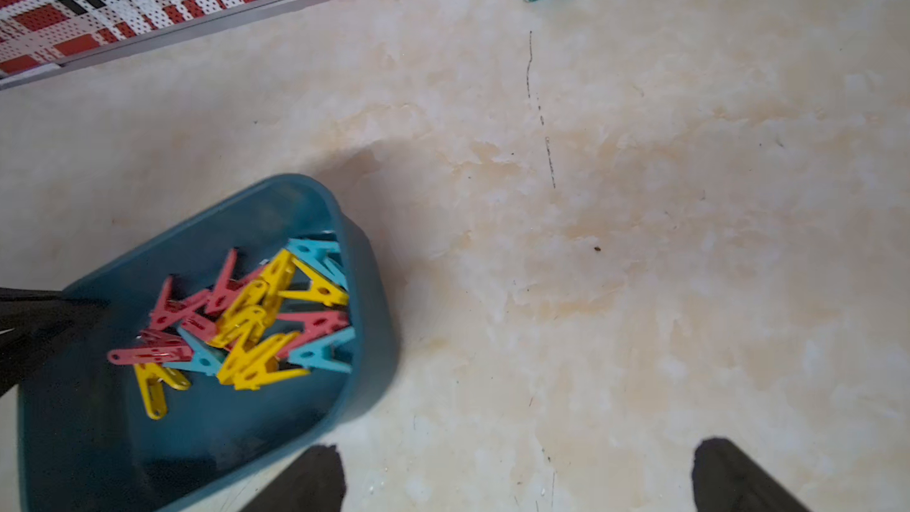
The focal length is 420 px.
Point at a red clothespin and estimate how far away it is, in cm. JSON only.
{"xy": [320, 323], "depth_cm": 30.7}
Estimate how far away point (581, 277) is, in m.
0.289
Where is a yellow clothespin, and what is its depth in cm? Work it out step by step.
Location: (155, 374)
Opposite edges: (141, 393), (188, 380)
Span in pixels = sqrt((188 - 141)^2 + (393 - 380)^2) = 49 px
Physical span ≈ 3.8 cm
Depth = focal length * physical span / span in pixels = 420 * 3.8 / 49 = 32.6 cm
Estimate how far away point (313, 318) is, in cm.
30.9
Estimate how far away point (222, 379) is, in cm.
30.8
